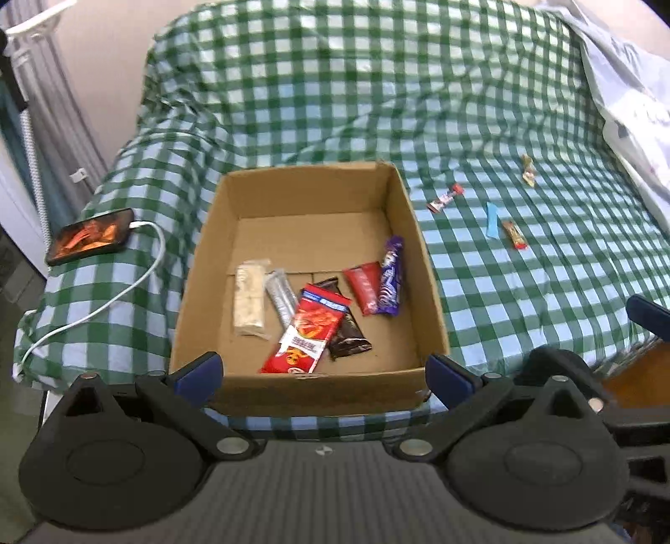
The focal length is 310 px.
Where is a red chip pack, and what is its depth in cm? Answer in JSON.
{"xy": [319, 310], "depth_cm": 40.2}
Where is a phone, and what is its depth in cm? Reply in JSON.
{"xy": [99, 234], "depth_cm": 35.6}
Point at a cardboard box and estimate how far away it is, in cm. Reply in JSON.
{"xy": [319, 221], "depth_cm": 54.4}
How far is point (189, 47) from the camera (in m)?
0.53
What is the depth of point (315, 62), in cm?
59.6
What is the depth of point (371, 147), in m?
0.67
